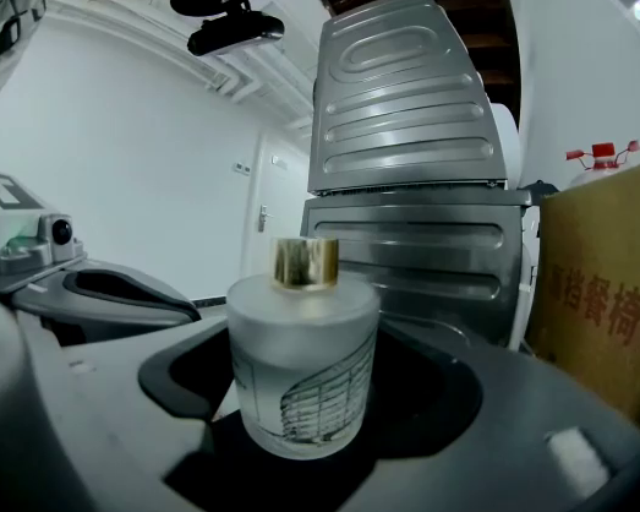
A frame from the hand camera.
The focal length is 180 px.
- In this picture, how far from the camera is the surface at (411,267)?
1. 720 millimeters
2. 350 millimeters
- 2
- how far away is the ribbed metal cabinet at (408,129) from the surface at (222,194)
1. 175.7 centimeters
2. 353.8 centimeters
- 1
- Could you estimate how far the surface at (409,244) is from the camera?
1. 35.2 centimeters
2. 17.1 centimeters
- 1
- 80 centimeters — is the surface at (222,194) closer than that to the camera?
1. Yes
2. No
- 2
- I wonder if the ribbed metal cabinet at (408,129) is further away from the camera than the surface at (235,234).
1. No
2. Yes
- 1
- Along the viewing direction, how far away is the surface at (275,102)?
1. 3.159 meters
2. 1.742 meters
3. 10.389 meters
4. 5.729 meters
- 2
